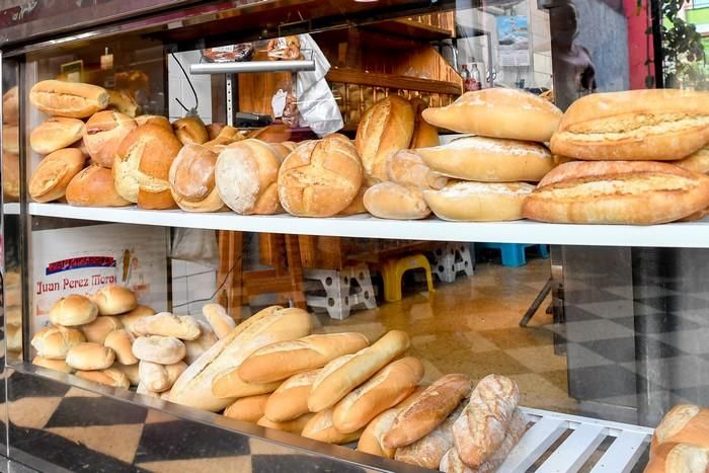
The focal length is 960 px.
[request] Guess the length of the crusty bread loaf near x=498, y=114. [m]
[reply] 0.34 m
[request] How long is the plastic bag near x=316, y=93 (m)?
[reply] 0.31 m
[request] In three-dimensional space, how far apart are the plastic bag near x=316, y=93 and the crusty bread loaf near x=498, y=114 (m)?
[reply] 0.77 m
[request] From the camera, how far is the plastic bag near x=316, y=93 (m)?
[reply] 2.92 m
[request] Need depth of the crusty bread loaf near x=498, y=114 from the camera. [m]
[reply] 2.32 m
